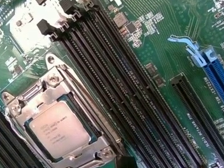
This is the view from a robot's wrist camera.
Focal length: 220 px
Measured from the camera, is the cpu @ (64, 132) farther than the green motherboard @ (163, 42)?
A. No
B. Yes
B. Yes
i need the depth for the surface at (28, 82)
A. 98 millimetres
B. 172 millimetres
B. 172 millimetres
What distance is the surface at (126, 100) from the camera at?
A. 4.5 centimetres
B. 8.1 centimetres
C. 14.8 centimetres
C. 14.8 centimetres
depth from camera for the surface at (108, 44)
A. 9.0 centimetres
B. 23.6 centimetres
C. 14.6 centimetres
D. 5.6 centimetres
C. 14.6 centimetres
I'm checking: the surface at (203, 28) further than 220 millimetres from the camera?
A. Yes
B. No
B. No
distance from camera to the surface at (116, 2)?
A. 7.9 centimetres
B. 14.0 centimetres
B. 14.0 centimetres
